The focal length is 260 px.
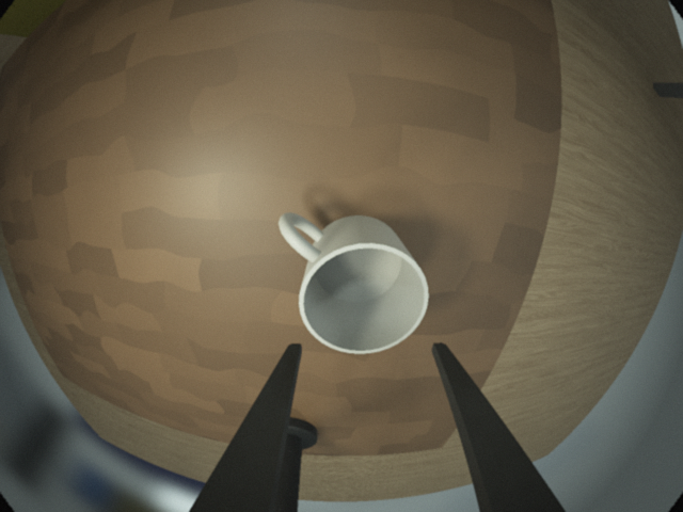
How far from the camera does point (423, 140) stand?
0.676 ft

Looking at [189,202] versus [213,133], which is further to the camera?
[189,202]

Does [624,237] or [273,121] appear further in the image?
[624,237]

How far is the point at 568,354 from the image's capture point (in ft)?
5.219

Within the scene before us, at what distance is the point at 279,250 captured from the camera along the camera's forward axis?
0.797 feet

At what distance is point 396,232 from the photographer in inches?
9.37

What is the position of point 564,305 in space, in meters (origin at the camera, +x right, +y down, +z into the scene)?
(1.620, 0.361, 1.365)

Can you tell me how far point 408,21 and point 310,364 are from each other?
15.26 inches

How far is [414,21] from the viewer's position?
161 millimetres

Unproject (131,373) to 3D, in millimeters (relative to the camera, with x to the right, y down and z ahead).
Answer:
(-382, 215, 326)

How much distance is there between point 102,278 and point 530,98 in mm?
574

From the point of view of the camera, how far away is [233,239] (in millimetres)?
238

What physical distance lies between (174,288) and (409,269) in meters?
0.259

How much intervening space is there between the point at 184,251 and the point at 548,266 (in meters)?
1.756

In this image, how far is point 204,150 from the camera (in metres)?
0.204

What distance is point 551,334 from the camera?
4.798 ft

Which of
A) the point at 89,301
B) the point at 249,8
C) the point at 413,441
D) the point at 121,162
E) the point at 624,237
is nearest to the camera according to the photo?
the point at 249,8

